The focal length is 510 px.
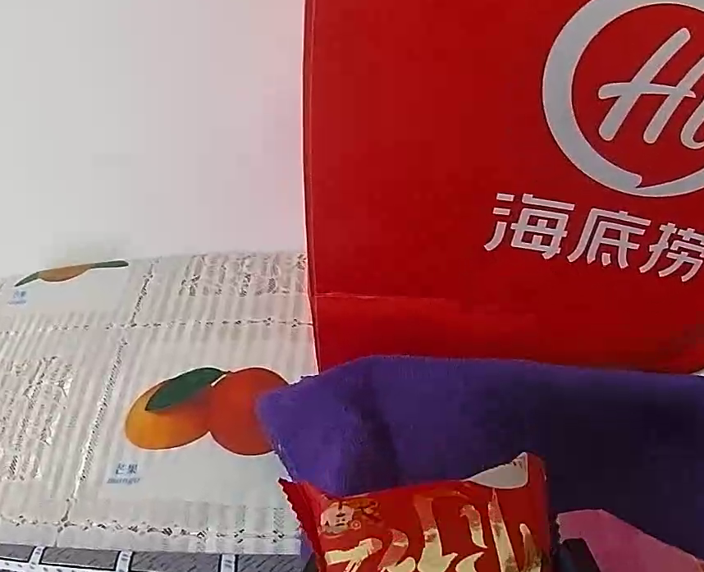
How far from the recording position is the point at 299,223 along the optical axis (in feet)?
1.004

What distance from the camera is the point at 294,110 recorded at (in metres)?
0.263

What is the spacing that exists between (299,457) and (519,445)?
86 millimetres

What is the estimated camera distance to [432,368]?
190mm

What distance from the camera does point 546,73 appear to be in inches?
5.40

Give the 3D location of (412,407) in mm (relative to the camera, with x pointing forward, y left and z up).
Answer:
(184, -22, -46)

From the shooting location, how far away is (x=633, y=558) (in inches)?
4.65

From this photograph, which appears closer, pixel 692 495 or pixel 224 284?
pixel 692 495

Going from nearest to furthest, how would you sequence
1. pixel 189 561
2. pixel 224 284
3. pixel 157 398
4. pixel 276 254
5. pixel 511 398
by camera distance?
pixel 189 561 → pixel 511 398 → pixel 157 398 → pixel 224 284 → pixel 276 254

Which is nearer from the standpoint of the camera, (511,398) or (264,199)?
(511,398)

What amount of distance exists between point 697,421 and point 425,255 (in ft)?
0.478

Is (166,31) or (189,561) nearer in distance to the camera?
(189,561)

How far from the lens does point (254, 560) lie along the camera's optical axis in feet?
0.535

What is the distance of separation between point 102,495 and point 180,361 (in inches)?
3.12

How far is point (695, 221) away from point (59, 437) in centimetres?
29.3

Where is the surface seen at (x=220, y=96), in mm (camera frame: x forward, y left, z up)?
(256, 74, 105)

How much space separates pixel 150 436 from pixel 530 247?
0.180 m

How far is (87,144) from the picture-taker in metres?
0.264

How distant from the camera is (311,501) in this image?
0.102m

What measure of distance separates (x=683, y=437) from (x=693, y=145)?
0.132m

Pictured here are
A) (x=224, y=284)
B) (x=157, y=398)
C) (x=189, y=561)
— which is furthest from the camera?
(x=224, y=284)

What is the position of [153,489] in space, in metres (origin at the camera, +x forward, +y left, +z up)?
(0.189, 0.087, -0.078)

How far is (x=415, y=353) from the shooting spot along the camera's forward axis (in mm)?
217
